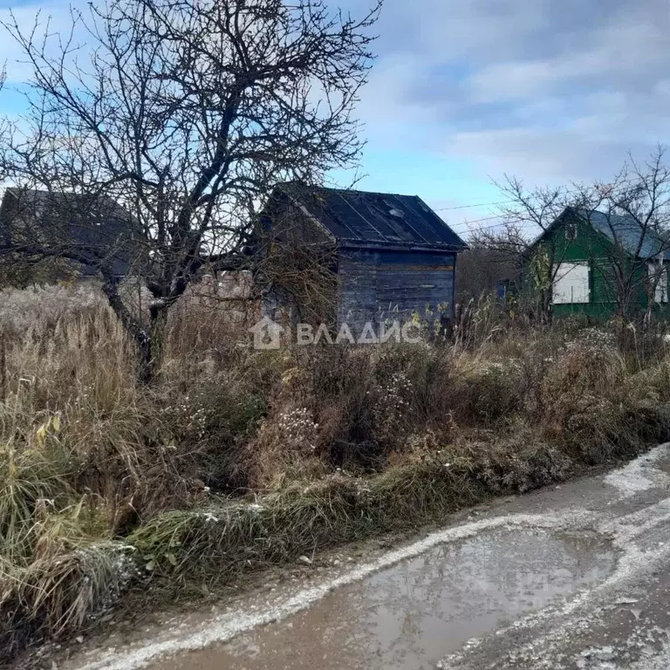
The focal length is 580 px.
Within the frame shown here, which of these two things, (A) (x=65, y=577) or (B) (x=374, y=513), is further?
(B) (x=374, y=513)

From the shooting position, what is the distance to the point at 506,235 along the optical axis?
51.5ft

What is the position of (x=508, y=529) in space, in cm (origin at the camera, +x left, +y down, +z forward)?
(-131, 148, 438)

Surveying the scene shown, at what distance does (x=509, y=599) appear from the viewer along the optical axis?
341cm

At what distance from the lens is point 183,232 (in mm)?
5059

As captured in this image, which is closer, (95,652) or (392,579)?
(95,652)

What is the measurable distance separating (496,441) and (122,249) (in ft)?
12.6

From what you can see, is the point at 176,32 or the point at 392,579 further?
the point at 176,32

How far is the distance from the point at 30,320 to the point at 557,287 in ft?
58.8

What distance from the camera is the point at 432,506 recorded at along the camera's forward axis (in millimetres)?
4605

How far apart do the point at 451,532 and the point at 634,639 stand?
1492mm

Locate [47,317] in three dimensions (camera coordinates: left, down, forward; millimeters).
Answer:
(3060, -190, 6133)

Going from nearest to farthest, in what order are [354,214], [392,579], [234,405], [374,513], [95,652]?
[95,652], [392,579], [374,513], [234,405], [354,214]

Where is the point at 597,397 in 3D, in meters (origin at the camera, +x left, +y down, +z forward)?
(-2.96, 0.70, 6.50)

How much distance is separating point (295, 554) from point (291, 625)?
76 cm

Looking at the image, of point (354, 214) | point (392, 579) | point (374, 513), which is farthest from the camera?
point (354, 214)

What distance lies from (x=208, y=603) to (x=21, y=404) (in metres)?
2.33

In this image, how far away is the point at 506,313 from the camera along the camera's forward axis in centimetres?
1120

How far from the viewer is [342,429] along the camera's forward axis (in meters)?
5.10

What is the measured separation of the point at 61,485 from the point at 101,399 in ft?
3.35

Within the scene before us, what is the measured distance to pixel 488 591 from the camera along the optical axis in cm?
351

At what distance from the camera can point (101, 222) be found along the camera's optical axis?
5.01 meters

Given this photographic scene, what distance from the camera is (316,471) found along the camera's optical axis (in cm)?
463
